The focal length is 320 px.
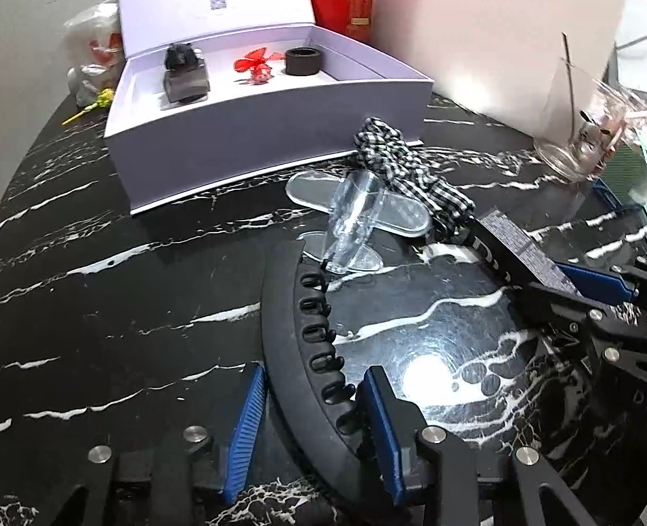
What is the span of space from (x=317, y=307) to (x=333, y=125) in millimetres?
130

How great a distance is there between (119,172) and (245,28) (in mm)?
260

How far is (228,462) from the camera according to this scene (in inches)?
2.57

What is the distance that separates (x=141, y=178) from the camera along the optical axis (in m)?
0.167

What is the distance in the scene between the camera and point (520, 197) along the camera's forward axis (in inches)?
8.60

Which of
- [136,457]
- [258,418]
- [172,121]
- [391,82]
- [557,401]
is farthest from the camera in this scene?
[391,82]

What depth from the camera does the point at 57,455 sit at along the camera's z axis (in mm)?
88

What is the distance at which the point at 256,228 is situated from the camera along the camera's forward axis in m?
0.176

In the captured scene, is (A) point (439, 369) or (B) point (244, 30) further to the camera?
(B) point (244, 30)

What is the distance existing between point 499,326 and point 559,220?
13.5 centimetres

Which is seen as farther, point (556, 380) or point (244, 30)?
point (244, 30)

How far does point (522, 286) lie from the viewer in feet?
0.506

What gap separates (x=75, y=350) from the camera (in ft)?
0.400

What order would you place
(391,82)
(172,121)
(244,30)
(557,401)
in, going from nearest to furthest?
(557,401) → (172,121) → (391,82) → (244,30)

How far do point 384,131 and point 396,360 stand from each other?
5.70 inches

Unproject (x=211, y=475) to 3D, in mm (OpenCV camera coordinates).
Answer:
(-26, 49, 60)

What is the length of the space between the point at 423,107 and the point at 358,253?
0.459 ft

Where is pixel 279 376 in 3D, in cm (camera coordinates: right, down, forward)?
(-1.6, 4.1, 11.0)

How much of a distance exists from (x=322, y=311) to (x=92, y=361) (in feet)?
0.374

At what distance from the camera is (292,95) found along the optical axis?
17.2cm

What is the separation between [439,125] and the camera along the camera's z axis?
27.7cm

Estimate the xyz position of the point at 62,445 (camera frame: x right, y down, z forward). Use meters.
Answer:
(-0.118, 0.080, 0.092)

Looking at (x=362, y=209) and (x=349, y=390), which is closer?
(x=349, y=390)
